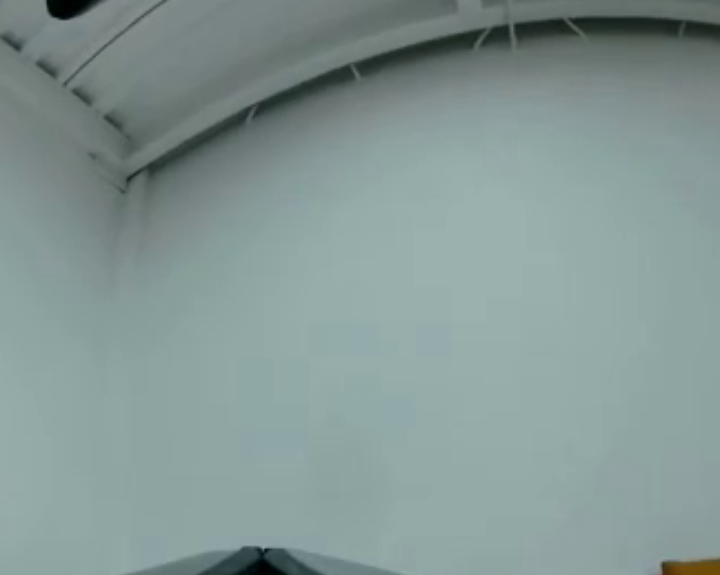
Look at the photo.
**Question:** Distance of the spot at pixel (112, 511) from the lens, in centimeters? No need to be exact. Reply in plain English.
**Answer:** The camera sees the spot at pixel (112, 511) at a depth of 90 cm.

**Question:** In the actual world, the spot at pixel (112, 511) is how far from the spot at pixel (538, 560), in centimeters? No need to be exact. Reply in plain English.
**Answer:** As the crow flies, the spot at pixel (112, 511) to the spot at pixel (538, 560) is 153 cm.

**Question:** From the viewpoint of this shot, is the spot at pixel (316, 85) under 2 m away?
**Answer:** yes

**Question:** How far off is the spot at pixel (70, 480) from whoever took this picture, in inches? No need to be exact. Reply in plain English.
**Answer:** Along the camera's viewing axis, the spot at pixel (70, 480) is 32 in out.

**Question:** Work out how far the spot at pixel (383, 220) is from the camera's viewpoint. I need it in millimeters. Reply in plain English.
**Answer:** From the viewpoint of this photo, the spot at pixel (383, 220) is 1175 mm away.

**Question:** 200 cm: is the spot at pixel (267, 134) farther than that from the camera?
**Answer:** no

